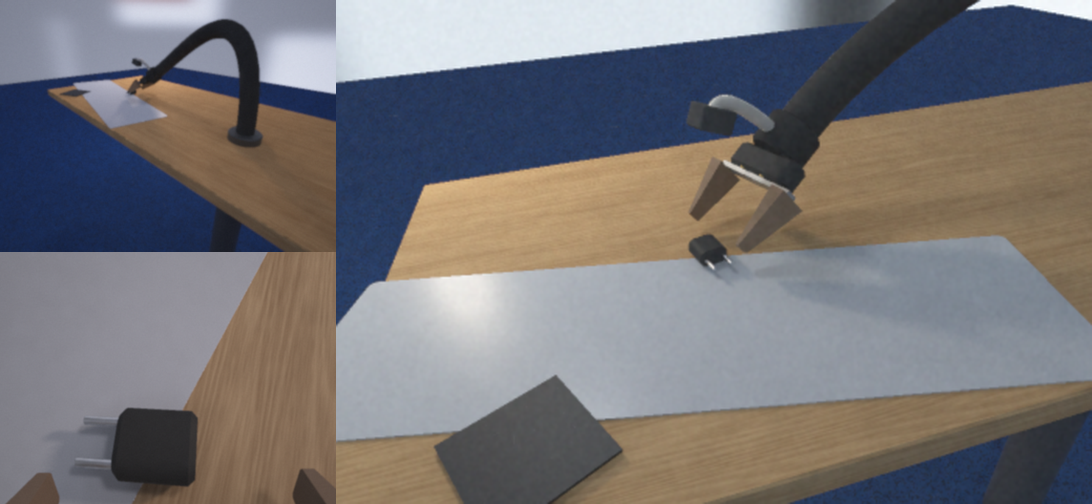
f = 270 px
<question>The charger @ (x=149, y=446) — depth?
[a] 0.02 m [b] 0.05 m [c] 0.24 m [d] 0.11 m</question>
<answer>[d] 0.11 m</answer>
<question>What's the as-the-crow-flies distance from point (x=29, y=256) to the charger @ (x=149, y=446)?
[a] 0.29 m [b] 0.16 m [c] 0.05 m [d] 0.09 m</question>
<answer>[b] 0.16 m</answer>
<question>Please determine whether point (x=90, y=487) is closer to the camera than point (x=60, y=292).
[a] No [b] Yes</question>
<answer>[b] Yes</answer>
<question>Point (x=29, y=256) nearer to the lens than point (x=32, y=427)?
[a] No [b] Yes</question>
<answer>[a] No</answer>
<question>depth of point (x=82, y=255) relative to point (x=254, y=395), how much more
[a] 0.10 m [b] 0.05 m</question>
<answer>[b] 0.05 m</answer>
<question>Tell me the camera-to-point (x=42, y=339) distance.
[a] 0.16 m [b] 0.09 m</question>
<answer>[a] 0.16 m</answer>
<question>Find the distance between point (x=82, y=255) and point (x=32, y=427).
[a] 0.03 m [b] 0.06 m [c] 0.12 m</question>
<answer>[c] 0.12 m</answer>
